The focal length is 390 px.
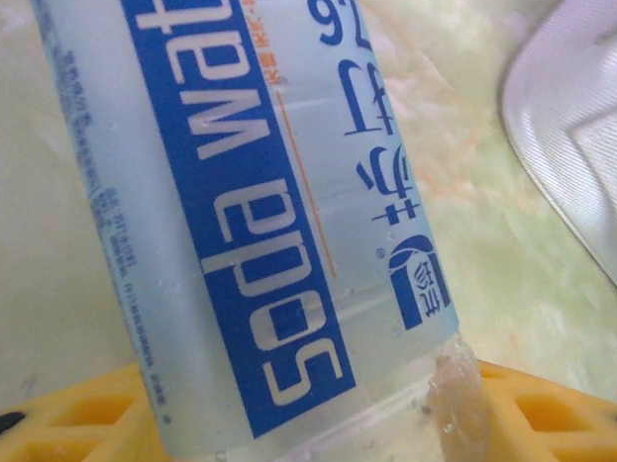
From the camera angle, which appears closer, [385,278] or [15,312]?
[385,278]

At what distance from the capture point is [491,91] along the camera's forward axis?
18.4cm

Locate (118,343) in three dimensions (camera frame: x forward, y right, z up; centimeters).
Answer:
(10.4, -5.1, -3.0)

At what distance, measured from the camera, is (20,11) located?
110 millimetres

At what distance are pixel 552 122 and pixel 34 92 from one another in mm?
186

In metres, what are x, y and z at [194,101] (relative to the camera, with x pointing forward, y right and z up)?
(0.054, -0.016, 0.018)

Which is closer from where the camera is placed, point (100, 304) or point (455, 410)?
point (455, 410)

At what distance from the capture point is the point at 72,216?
0.106 metres

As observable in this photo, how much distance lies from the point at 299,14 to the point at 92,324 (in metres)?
0.091

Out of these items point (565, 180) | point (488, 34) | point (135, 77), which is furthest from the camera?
point (488, 34)

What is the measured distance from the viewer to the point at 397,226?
64 millimetres

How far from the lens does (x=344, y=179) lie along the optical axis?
0.061 meters

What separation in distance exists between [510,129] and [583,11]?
2.22 inches

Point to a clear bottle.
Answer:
(282,221)

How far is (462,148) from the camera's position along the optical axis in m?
0.169

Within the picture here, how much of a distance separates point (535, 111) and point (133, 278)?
17.6 centimetres

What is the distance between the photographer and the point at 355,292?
6.0 cm

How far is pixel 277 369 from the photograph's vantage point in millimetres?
55
